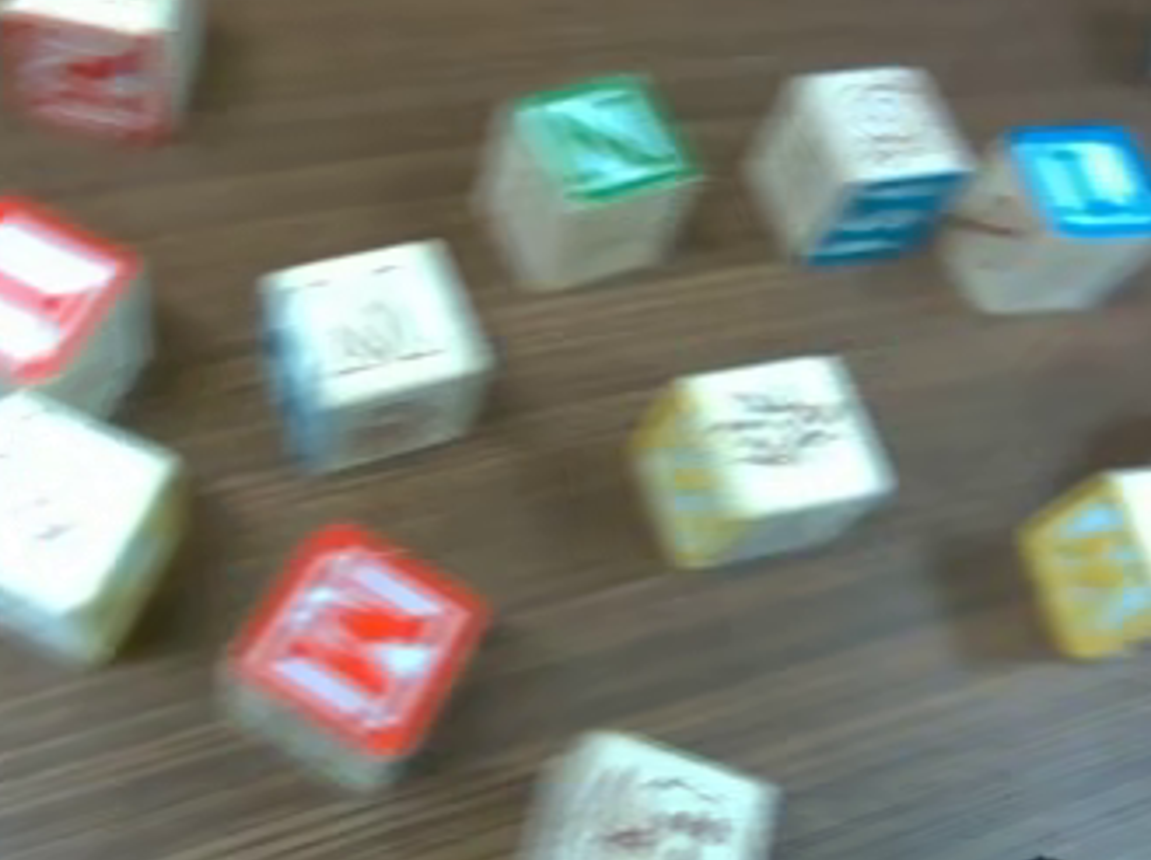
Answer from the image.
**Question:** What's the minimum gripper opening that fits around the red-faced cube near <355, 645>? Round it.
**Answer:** 3 cm

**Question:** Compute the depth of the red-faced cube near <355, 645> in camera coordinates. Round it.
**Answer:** 18 cm

